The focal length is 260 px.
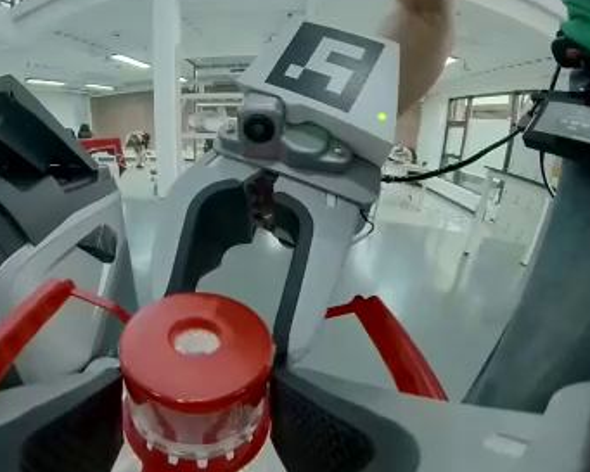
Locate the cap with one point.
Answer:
(196,351)

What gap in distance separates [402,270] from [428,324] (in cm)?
46.9

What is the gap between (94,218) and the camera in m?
0.467

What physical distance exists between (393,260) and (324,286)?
1.815 meters

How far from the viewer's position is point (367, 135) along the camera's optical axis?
133 mm

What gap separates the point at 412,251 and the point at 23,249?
2.170 metres

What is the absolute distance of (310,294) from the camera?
117 mm

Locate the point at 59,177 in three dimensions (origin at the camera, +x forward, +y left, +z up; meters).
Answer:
(0.446, 0.541, 0.152)

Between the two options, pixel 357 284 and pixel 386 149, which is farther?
pixel 357 284

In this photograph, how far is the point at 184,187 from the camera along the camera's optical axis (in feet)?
0.474

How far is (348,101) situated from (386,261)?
1.743 m

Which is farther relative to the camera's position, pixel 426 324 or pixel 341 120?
pixel 426 324

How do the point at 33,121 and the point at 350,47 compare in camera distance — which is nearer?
the point at 350,47

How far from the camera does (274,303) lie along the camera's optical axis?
1178 mm

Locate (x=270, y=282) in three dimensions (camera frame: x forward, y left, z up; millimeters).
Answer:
(1312, 115, -234)

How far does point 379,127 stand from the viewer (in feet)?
0.424

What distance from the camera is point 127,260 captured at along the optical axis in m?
0.626

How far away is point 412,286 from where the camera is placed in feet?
5.178
